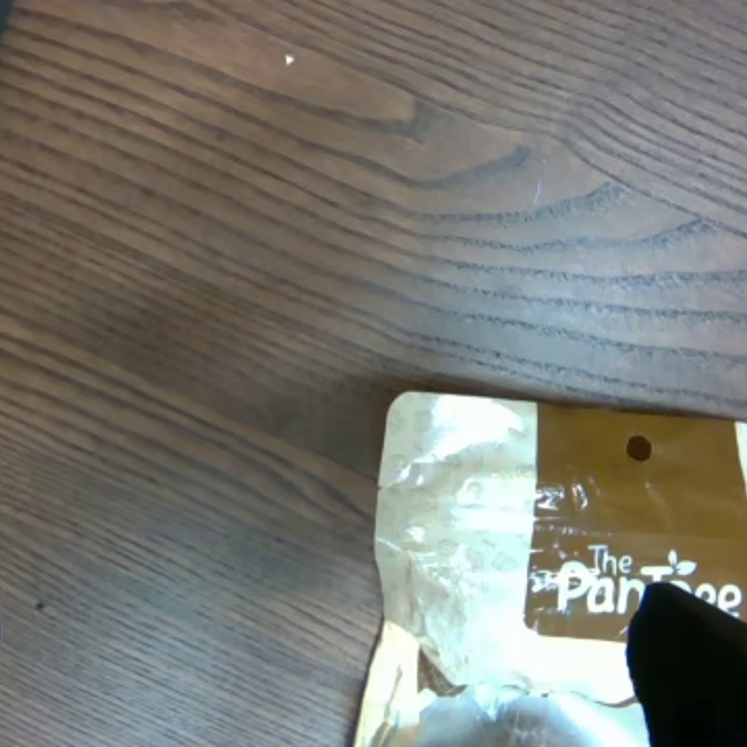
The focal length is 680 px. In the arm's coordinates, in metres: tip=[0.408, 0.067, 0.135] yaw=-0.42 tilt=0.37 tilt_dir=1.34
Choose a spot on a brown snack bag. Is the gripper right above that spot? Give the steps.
Brown snack bag: at (557, 505)
Going straight down, the gripper lands at: (329, 434)
Gap right in the image ≈ 0.065 m
Gap up in the image ≈ -0.010 m
Image right, in the arm's axes = (cos(yaw), sin(yaw)) = (cos(-0.42), sin(-0.42)) = (0.913, -0.408)
Image up, in the arm's axes = (-sin(yaw), cos(yaw)) = (0.408, 0.913)
Move = gap right × image right + gap up × image up = 0.065 × (0.913, -0.408) + (-0.010) × (0.408, 0.913) = (0.055, -0.036) m
New position = tip + move = (0.408, 0.067) + (0.055, -0.036) = (0.463, 0.031) m
Distance to move = √(0.055² + (-0.036)²) = 0.066 m
Lined up (within 0.02 m)? 0.066 ≥ 0.02, so no
